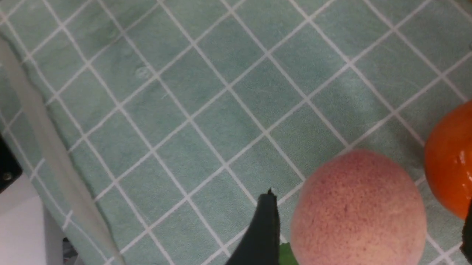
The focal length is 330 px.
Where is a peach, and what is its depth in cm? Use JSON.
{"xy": [359, 209], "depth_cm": 17.9}
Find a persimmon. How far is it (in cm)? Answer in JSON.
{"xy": [450, 161], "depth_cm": 19.2}
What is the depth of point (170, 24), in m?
0.29
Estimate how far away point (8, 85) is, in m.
0.31
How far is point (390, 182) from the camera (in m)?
0.18
